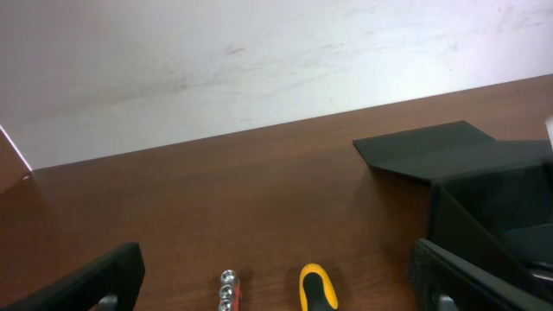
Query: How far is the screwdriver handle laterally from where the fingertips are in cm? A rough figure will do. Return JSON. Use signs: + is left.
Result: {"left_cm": -3}
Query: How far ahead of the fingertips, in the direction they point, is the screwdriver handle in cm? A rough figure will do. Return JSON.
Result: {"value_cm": 9}
